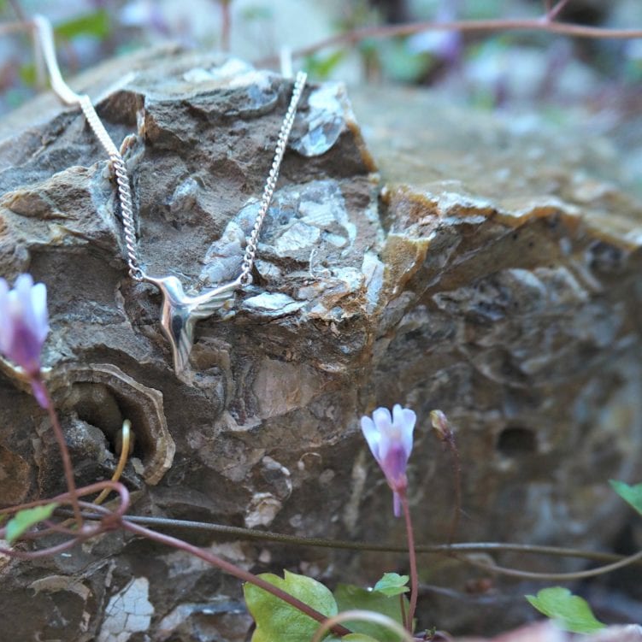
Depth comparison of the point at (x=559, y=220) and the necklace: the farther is the point at (x=559, y=220).
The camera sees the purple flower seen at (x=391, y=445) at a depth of 0.164 metres.
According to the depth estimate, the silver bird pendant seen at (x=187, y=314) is 0.170 metres from the camera.
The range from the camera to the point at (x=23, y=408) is 0.167 metres.
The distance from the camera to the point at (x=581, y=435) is 0.222 metres.
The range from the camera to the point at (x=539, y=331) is 0.201 metres.
